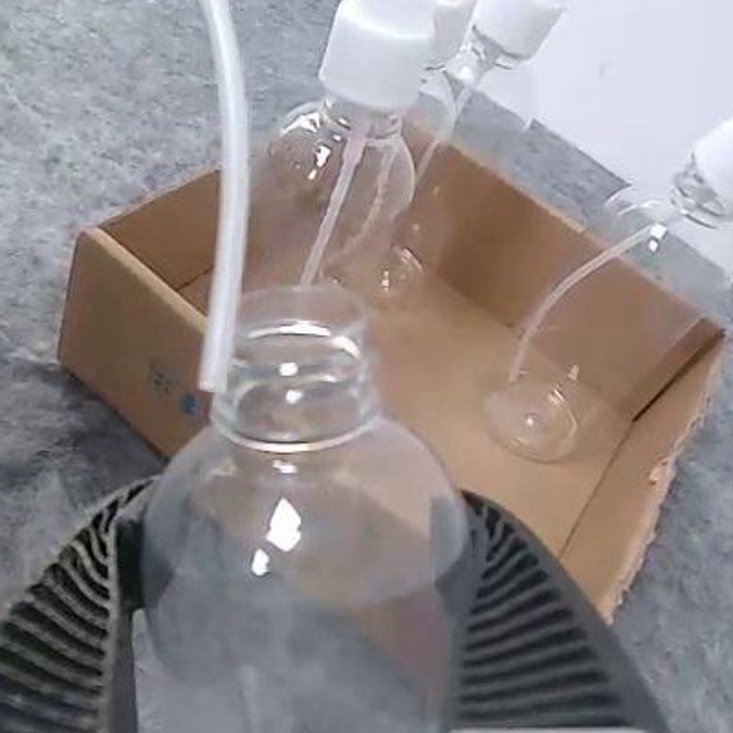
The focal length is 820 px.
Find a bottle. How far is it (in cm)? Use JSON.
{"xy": [677, 233], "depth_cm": 22.5}
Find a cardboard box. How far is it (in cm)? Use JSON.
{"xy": [131, 338], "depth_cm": 21.7}
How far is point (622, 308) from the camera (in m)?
0.249
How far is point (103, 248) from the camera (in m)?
0.206
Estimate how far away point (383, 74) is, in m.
0.173
